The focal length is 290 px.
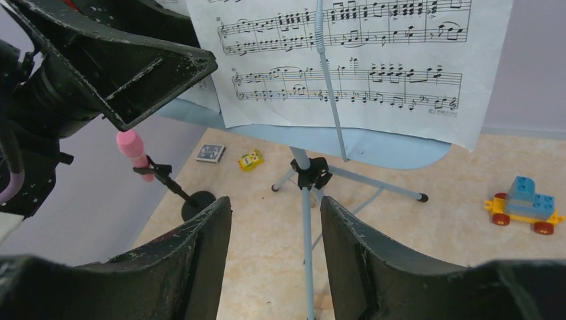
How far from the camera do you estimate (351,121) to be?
223 mm

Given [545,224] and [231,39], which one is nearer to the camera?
[231,39]

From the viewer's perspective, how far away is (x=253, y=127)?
10.87 inches

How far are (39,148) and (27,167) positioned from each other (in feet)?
0.060

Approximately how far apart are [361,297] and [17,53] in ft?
0.995

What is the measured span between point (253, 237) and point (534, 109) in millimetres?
705

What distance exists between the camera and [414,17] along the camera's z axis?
156 mm

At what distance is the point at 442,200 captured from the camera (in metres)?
0.628

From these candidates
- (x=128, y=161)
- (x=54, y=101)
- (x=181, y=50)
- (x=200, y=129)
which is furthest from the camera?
(x=200, y=129)

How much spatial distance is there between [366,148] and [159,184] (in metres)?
0.878

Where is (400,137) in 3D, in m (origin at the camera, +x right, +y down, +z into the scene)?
(0.084, -0.018, 0.207)

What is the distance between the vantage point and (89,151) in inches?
29.72

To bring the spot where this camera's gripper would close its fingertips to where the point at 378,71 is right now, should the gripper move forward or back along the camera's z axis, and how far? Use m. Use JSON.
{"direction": "forward", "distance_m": 0.038}

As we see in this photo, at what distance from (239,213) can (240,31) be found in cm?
61.4

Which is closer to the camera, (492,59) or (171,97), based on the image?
(492,59)

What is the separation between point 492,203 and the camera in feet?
1.868

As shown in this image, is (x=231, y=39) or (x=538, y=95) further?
(x=538, y=95)

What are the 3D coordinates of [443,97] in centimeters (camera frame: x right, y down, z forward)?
(9.6, -3.9, 17.2)

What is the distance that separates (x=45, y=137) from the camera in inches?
10.22

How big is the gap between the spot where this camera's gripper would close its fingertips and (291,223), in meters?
0.584

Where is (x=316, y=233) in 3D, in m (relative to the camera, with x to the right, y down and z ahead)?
(0.079, 0.167, 0.678)

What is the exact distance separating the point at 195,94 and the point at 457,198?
585 millimetres

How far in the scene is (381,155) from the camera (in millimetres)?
203

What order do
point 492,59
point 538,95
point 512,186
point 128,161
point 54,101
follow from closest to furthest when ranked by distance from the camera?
point 492,59 → point 54,101 → point 512,186 → point 538,95 → point 128,161

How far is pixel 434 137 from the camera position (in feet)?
0.625

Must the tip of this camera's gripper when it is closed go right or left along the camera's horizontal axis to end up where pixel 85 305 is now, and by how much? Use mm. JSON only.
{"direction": "left", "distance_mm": 25}

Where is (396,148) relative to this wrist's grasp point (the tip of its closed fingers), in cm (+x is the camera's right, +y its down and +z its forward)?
(8.3, -3.0, 5.4)
